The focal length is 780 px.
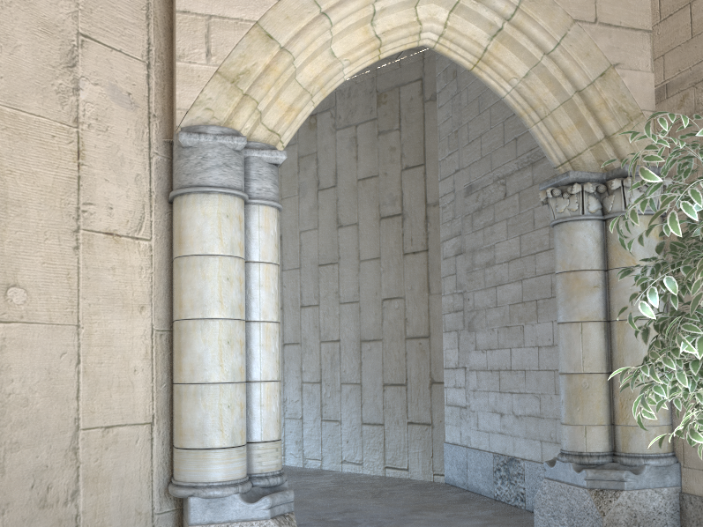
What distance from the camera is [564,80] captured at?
3530mm

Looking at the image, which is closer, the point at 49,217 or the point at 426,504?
the point at 49,217

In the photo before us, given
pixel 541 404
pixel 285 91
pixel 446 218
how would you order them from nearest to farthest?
pixel 285 91 → pixel 541 404 → pixel 446 218

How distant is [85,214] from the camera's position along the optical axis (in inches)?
107

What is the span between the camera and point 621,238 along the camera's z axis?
96.0 inches

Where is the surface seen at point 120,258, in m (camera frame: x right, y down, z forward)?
(-0.83, -0.02, 2.83)

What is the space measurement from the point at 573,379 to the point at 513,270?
4.71 feet

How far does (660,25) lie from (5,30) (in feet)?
8.88

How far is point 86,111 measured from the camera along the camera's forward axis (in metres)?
2.77

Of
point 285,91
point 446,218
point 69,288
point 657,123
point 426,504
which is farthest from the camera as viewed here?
point 446,218

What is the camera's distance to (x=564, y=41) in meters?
3.48

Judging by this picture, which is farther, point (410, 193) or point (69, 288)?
point (410, 193)

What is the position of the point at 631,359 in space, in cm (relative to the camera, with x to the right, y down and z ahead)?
(122, 42, 335)

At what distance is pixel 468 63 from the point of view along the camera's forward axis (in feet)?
11.8

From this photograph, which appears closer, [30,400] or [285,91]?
[30,400]

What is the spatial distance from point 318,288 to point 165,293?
390 cm

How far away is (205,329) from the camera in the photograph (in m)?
2.82

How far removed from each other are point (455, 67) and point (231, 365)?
363 cm

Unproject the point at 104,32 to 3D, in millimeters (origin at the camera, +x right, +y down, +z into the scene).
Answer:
(-878, -822, 2874)

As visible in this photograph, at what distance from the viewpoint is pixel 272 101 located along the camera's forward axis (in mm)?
3165

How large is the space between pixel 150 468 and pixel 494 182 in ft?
10.1

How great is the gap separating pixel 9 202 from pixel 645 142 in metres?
2.64

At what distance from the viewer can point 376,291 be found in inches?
251
